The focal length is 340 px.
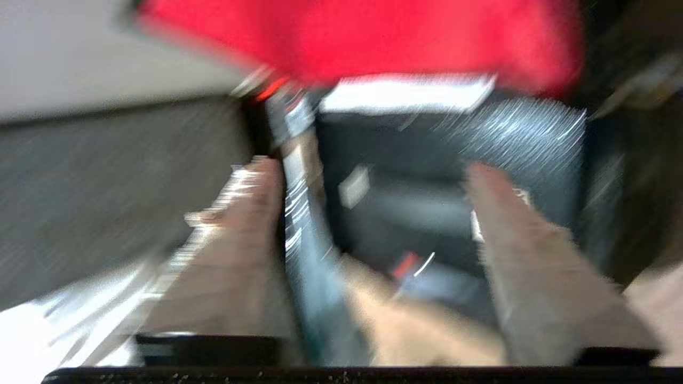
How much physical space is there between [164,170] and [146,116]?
0.340 feet

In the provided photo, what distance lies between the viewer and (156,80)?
0.53 m

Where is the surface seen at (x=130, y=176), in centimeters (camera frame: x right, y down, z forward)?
(-38.4, -3.0, 60.4)

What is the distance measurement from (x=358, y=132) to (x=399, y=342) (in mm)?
499

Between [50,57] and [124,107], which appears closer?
[50,57]

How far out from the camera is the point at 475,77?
9.11 inches

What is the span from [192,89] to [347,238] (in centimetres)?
44.1

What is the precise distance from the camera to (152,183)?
0.63 m

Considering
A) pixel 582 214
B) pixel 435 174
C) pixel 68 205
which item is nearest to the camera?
pixel 582 214

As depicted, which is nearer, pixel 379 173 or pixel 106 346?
pixel 379 173

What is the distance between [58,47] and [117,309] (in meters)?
0.49

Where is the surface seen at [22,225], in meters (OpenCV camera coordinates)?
(-0.506, 0.051, 0.523)

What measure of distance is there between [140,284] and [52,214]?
194mm

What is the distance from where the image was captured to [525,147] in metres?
0.22

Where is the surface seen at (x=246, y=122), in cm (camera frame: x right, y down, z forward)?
(-21.5, -15.5, 74.3)

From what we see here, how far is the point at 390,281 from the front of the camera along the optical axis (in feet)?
1.30

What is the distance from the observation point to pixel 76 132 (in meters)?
0.56

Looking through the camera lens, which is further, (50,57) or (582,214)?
(50,57)

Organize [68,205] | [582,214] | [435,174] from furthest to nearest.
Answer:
[68,205]
[435,174]
[582,214]

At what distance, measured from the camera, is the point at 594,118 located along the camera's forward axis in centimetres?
19.0

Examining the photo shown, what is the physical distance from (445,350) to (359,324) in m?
0.26

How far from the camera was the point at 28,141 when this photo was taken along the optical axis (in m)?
0.52

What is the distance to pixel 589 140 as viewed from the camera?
7.63 inches
